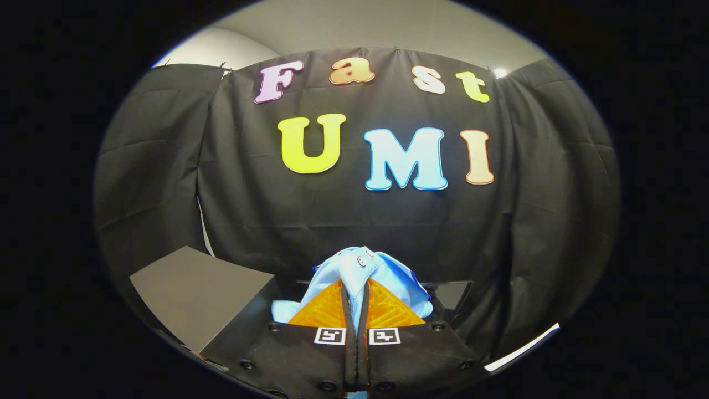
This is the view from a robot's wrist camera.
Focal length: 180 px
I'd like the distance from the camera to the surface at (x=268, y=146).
75.2 cm
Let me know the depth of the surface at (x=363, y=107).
71.1 cm
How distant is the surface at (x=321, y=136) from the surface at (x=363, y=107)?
24.9 cm
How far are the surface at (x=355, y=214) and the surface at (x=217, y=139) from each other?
84.5 cm
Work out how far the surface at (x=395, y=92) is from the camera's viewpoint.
67.3 cm
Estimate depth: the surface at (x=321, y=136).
75.7 cm
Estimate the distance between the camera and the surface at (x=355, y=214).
79.8 cm
